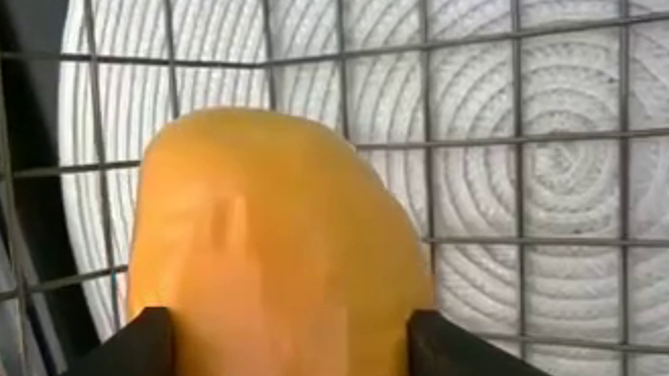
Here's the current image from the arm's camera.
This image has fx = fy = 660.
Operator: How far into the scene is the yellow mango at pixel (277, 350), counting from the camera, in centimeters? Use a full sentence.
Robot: The depth of the yellow mango at pixel (277, 350) is 9.1cm.
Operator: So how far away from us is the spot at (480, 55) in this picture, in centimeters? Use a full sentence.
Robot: The camera sees the spot at (480, 55) at a depth of 19.6cm.
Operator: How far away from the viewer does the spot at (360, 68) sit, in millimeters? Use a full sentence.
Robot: From the lens, the spot at (360, 68) is about 209mm away.
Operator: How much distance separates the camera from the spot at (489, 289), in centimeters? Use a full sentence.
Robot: From the viewpoint of this photo, the spot at (489, 289) is 20.3cm away.
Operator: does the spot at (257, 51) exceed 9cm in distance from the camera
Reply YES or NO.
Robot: YES
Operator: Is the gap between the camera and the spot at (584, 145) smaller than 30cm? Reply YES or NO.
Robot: YES
